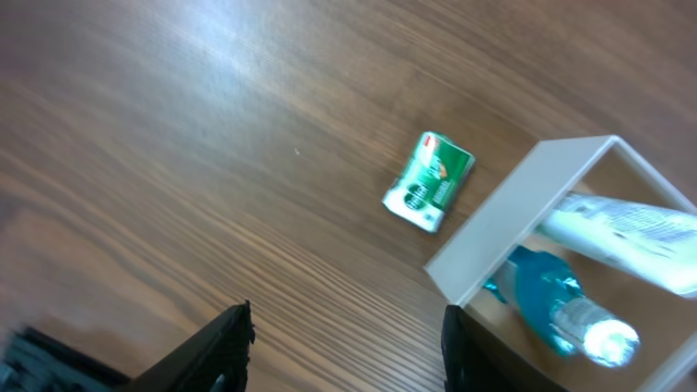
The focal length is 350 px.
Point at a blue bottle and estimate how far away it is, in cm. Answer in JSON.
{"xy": [536, 284], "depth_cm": 27.2}
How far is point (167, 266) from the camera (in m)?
0.386
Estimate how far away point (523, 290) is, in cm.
28.4
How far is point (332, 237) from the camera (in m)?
0.383
